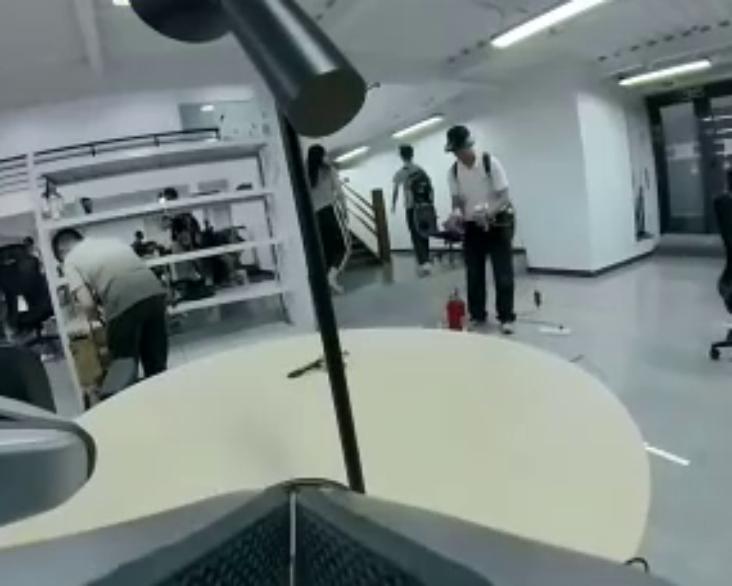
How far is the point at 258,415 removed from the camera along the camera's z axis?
0.706 meters

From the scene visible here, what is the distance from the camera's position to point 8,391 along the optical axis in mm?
508

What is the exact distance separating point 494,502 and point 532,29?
372.4 cm

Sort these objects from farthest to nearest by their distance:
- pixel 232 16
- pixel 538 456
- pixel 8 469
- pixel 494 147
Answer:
pixel 494 147
pixel 538 456
pixel 232 16
pixel 8 469

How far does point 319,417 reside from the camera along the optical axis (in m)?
0.680

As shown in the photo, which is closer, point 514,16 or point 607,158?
point 514,16

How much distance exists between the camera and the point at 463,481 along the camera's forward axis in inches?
18.56

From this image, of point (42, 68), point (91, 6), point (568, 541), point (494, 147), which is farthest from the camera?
point (494, 147)

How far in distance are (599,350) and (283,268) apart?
2.798 meters

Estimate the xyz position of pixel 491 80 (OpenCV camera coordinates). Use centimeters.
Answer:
(179.1, -286.2, 497.7)

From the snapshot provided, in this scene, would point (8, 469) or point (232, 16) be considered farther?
point (232, 16)

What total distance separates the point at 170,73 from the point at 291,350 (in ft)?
11.281

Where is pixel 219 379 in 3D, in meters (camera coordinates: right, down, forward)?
(-0.355, 0.214, 0.895)

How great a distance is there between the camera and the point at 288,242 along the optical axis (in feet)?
12.156

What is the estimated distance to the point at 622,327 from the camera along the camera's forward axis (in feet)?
10.104

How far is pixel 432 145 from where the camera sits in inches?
210.37

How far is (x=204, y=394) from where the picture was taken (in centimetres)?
81.1

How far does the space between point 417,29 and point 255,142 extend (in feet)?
6.871

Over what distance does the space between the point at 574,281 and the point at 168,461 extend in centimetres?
512.5

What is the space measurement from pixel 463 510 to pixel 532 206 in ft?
18.211

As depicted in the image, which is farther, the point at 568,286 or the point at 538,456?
the point at 568,286

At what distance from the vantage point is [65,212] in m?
2.476

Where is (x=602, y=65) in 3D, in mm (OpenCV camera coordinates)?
(3296, -3021, 4638)
